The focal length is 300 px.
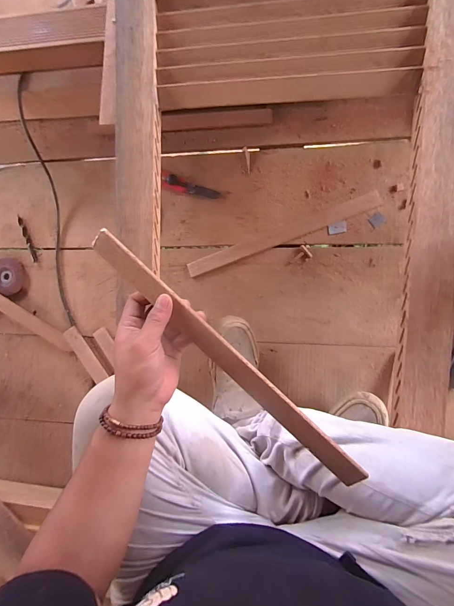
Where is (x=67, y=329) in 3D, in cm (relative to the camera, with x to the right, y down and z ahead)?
(-34.7, 5.8, 65.7)

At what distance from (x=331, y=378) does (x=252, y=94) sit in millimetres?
507

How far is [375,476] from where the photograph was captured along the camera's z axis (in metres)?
0.37

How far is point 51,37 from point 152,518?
2.554 feet

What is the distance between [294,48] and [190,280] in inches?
16.31

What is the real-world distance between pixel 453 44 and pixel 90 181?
658mm

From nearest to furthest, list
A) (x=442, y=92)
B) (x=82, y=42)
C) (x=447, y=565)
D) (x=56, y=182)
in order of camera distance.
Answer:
(x=447, y=565) < (x=442, y=92) < (x=82, y=42) < (x=56, y=182)

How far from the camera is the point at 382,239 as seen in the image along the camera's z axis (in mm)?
579

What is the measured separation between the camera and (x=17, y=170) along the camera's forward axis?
680 millimetres

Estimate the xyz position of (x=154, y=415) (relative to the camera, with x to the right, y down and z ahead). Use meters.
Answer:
(-0.080, 0.124, 0.332)

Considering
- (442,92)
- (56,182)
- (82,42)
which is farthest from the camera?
(56,182)

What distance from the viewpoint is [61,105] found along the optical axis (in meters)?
0.61

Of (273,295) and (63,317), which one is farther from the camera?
(63,317)

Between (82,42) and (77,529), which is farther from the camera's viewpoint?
(82,42)

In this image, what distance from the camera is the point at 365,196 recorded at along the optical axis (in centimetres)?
58.1

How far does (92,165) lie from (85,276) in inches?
9.50

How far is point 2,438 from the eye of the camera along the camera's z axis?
0.69 m

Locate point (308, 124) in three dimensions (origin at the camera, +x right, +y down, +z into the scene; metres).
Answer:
(0.162, -0.354, 0.602)

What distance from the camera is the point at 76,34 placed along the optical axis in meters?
0.53

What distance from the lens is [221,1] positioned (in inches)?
17.15

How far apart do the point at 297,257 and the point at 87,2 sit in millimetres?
719

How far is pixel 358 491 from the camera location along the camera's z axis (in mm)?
382

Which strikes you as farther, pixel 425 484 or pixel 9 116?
pixel 9 116
